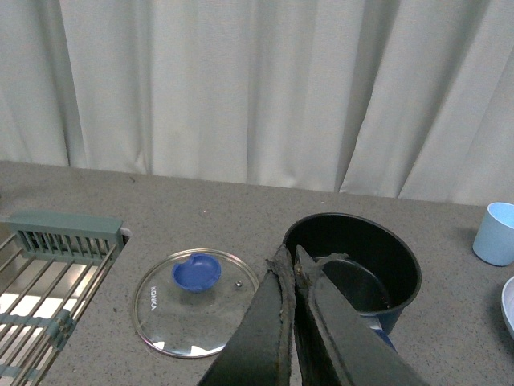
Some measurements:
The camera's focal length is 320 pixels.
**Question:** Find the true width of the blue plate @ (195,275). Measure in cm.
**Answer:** 5.9

